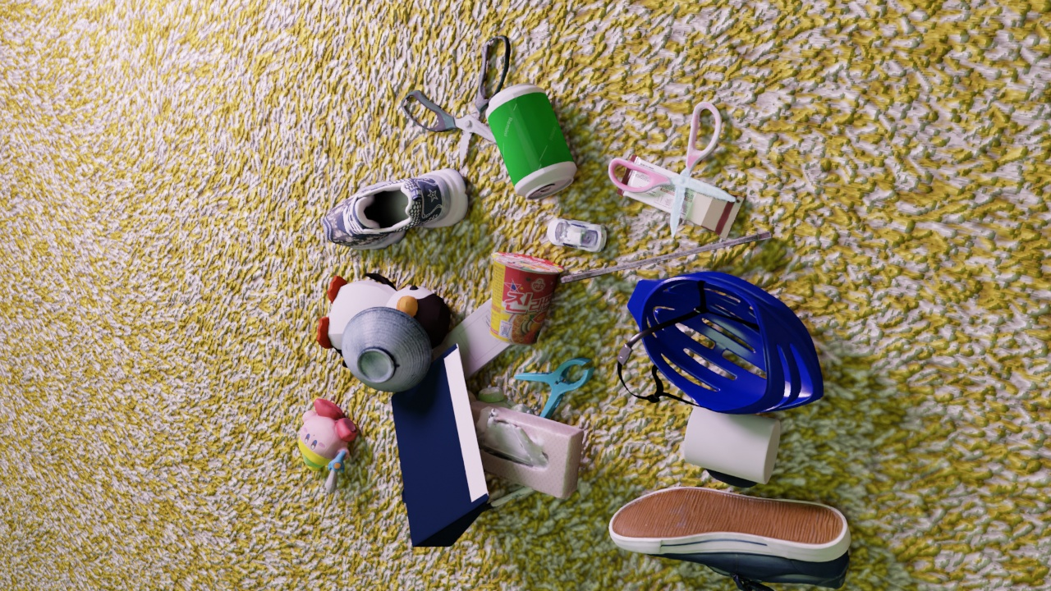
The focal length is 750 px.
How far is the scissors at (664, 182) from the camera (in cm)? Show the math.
Edges: (612, 183), (720, 113)
Physical span across the line of sight ~ 16.1 cm
Span in pixels = sqrt((720 - 612)**2 + (183 - 113)**2) = 129 px
Depth = focal length * physical span / span in pixels = 750 * 16.1 / 129 = 93.6 cm
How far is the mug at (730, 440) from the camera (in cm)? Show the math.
Edges: (683, 440), (777, 454)
Physical span across the line of sight ~ 11.8 cm
Span in pixels = sqrt((777 - 683)**2 + (454 - 440)**2) = 95 px
Depth = focal length * physical span / span in pixels = 750 * 11.8 / 95 = 93.2 cm
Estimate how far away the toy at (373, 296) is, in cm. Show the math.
Edges: (319, 319), (450, 312)
Physical span across the line of sight ~ 20.2 cm
Span in pixels = sqrt((450 - 319)**2 + (319 - 312)**2) = 131 px
Depth = focal length * physical span / span in pixels = 750 * 20.2 / 131 = 115.6 cm
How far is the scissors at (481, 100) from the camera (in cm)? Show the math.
Edges: (412, 122), (507, 37)
Physical span across the line of sight ~ 18.6 cm
Span in pixels = sqrt((507 - 412)**2 + (122 - 37)**2) = 127 px
Depth = focal length * physical span / span in pixels = 750 * 18.6 / 127 = 109.8 cm
